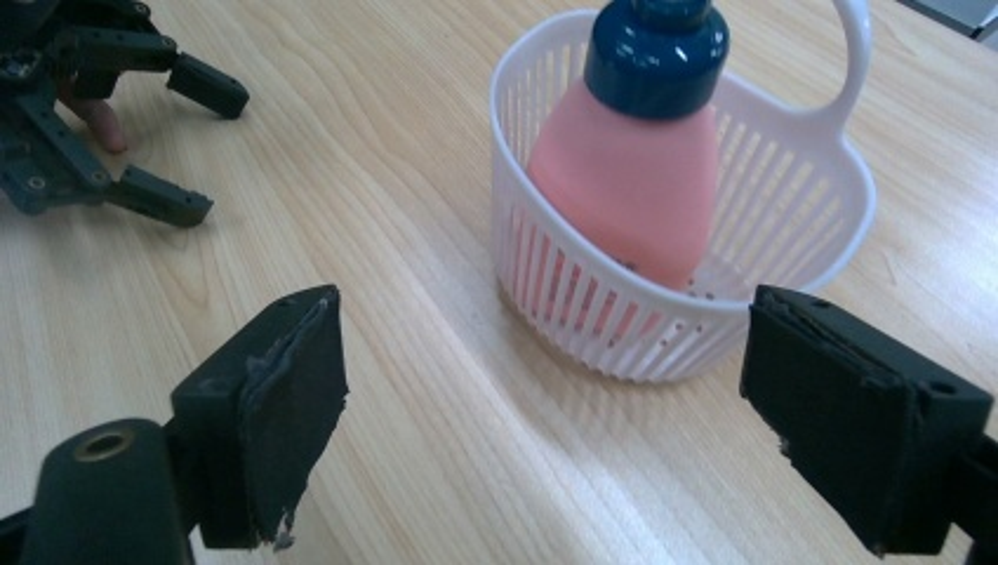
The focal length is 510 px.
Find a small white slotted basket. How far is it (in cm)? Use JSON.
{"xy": [646, 333], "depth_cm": 16.9}
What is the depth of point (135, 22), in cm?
27.8
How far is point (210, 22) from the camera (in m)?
0.369
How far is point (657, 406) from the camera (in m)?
0.217
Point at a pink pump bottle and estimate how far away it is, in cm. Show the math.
Location: (622, 168)
Edge pixels: (541, 128), (717, 147)
Span in pixels = sqrt((717 - 541)**2 + (147 - 128)**2) = 177 px
True span ~ 5.5 cm
Depth = focal length * true span / span in pixels = 510 * 5.5 / 177 = 15.8 cm
